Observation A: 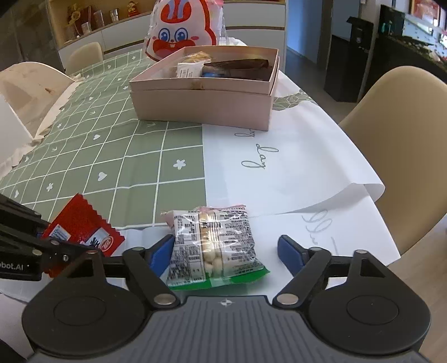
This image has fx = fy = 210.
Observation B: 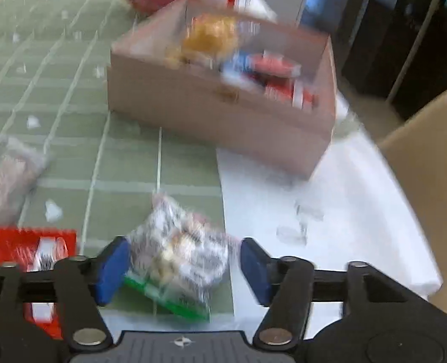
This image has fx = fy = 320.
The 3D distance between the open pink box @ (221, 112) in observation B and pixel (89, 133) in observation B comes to 119 mm.
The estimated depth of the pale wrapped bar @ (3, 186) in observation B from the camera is 203 mm.
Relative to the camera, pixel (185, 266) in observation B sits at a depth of 179 mm.
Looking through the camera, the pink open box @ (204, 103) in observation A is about 252 mm away.
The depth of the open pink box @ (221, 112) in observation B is 257 mm.
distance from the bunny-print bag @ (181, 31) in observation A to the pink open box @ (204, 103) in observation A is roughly 290 mm
